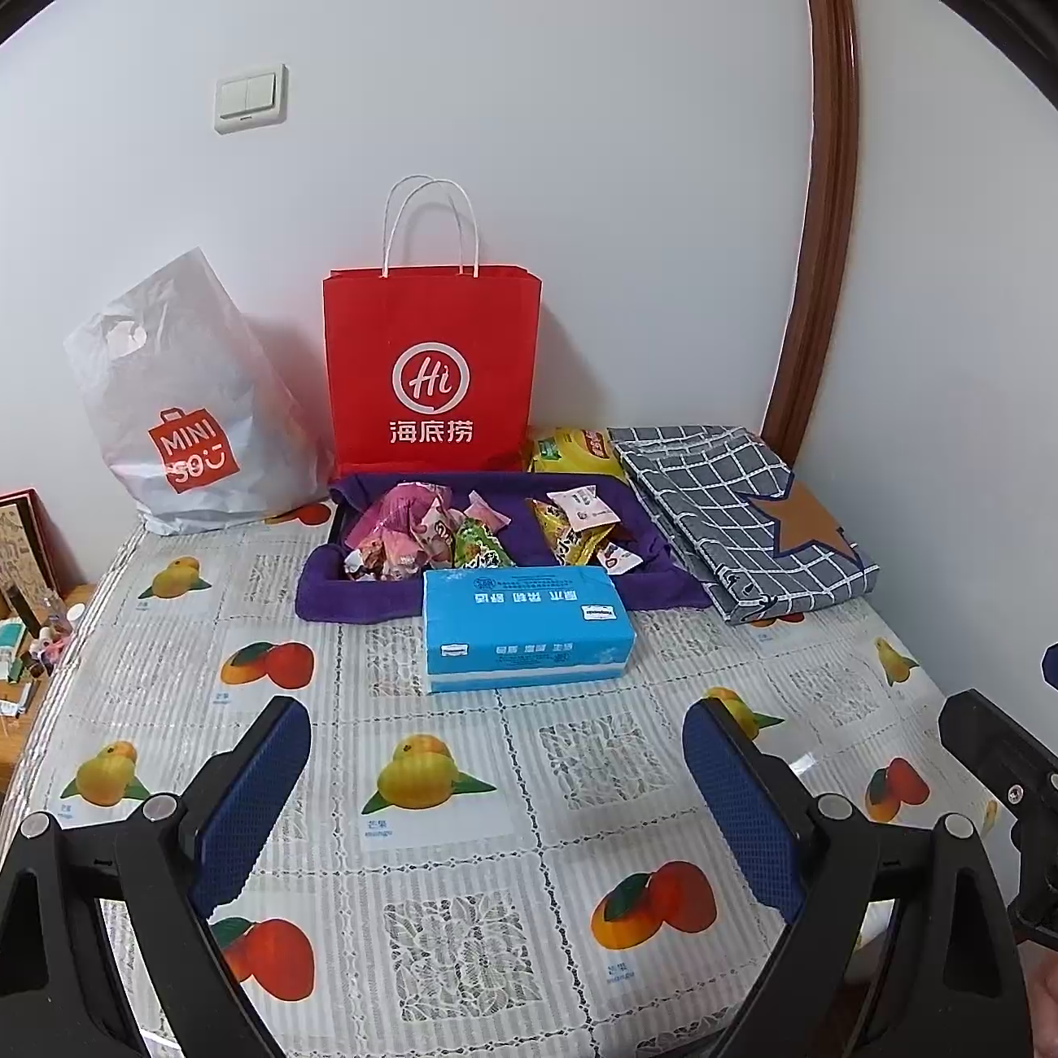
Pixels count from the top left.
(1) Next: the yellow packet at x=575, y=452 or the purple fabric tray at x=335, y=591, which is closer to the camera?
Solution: The purple fabric tray is the nearer one.
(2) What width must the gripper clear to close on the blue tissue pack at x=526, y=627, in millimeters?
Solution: 94 mm or so.
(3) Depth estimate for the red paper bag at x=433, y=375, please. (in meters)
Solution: Depth: 0.520 m.
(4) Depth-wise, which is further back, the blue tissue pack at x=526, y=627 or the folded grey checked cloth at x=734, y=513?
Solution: The folded grey checked cloth.
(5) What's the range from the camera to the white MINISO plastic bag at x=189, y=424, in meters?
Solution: Its depth is about 0.446 m.
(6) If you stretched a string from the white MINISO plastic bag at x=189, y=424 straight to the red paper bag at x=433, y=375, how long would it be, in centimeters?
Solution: Approximately 27.5 cm.
